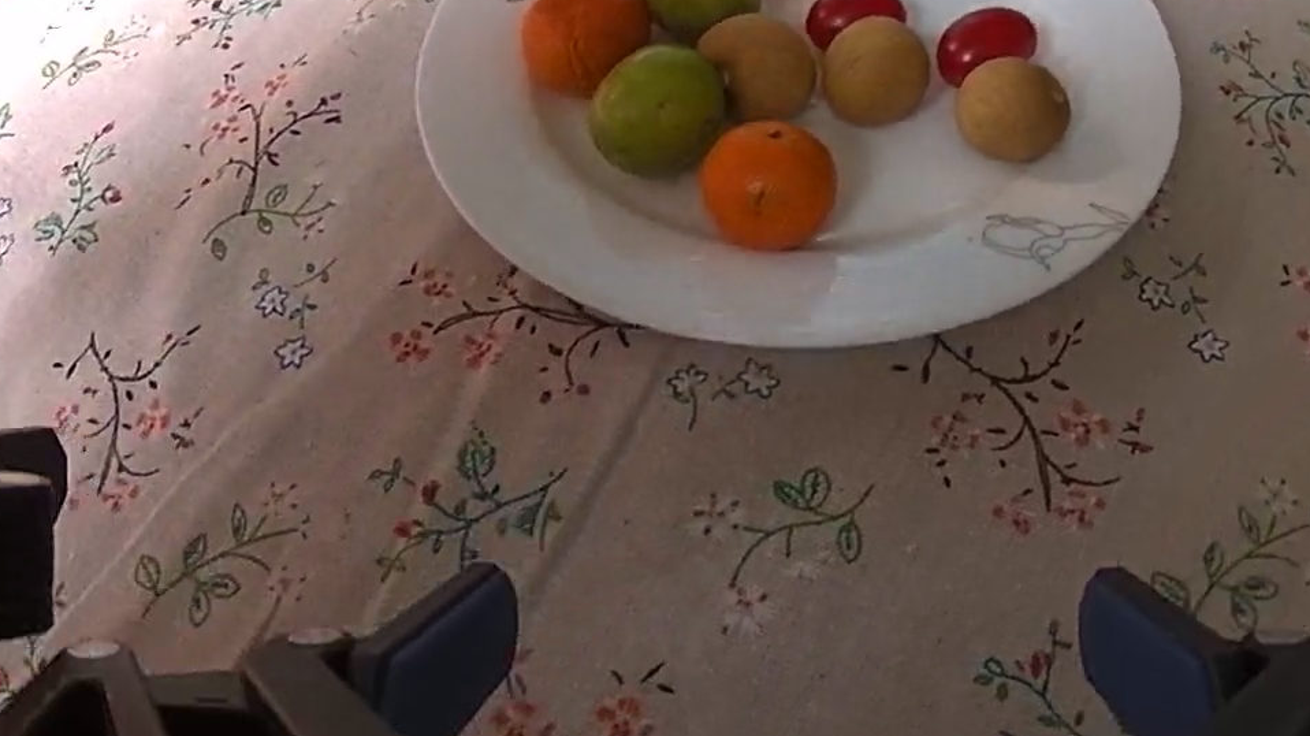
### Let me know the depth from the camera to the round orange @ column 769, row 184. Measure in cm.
21.8 centimetres.

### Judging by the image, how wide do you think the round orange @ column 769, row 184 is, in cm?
3.1 centimetres.

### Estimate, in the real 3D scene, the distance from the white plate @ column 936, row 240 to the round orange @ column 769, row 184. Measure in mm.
43 millimetres.

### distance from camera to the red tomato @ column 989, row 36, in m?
0.254 metres.

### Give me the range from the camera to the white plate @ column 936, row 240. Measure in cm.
23.4 centimetres.

